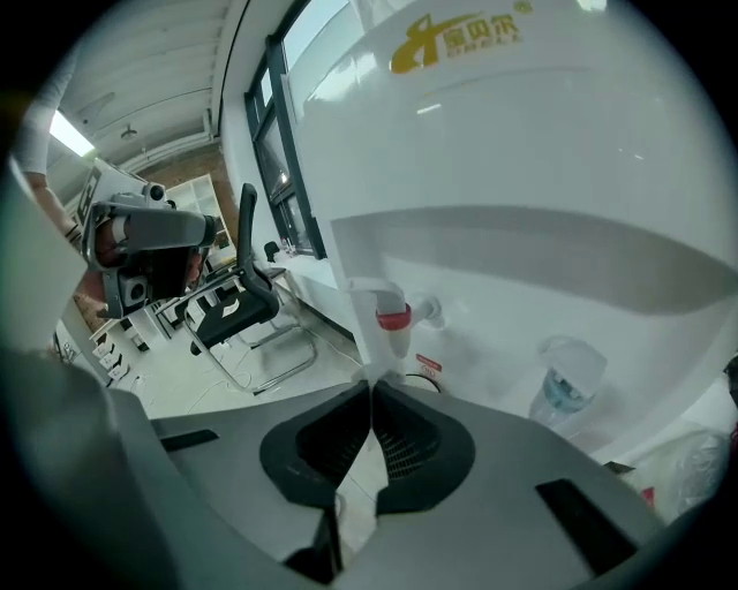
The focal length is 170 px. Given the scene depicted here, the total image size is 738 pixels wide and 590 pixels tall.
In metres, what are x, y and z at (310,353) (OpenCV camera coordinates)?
(-0.371, 0.359, 1.015)

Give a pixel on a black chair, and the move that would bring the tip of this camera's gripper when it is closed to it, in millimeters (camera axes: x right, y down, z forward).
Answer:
(236, 303), offset (-718, -7, 701)

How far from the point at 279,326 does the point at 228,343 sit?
52.8 centimetres

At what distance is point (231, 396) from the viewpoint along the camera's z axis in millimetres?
781

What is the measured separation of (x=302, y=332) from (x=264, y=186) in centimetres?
180.2

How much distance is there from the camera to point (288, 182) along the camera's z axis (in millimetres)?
1311

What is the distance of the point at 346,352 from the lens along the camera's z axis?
974 millimetres

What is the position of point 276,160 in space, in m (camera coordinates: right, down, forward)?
(-0.960, -1.365, 1.377)

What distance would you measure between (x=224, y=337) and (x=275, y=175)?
1755 millimetres

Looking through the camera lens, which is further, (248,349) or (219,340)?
(248,349)

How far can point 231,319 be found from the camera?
67.7 cm

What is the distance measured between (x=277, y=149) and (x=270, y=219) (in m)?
0.819

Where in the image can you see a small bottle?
(565,386)

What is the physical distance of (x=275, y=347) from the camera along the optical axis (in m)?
1.120

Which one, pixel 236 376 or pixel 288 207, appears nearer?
pixel 236 376

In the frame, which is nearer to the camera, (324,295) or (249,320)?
(249,320)

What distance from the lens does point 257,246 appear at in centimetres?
208.1

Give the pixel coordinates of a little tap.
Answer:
(392, 312)

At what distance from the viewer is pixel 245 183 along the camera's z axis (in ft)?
1.747

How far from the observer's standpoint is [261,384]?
0.855 m
